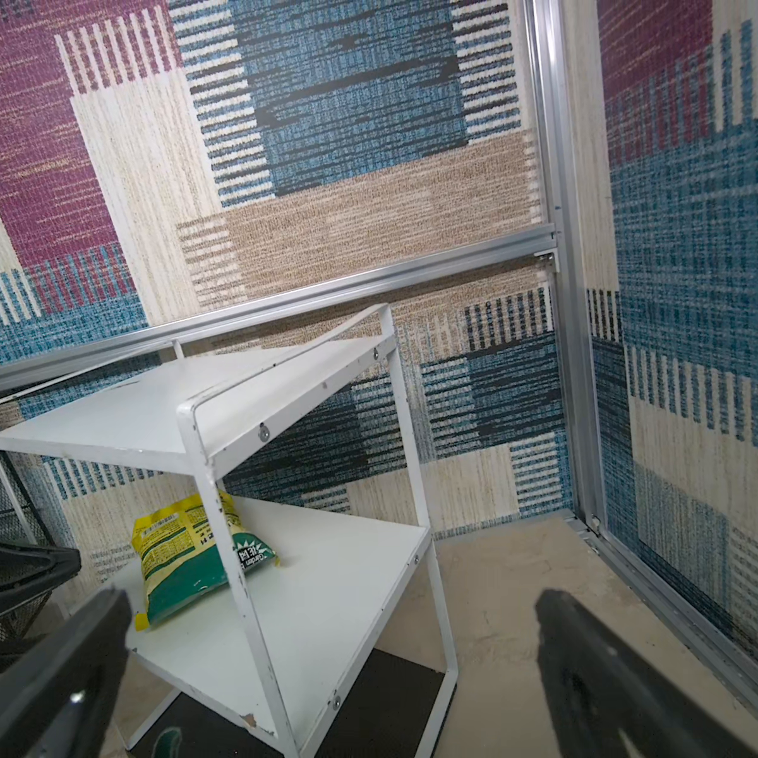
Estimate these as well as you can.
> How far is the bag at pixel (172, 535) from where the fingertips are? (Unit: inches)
roughly 15.4 in
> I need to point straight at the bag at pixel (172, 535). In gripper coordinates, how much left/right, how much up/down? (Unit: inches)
6.5 in left and 9.6 in down
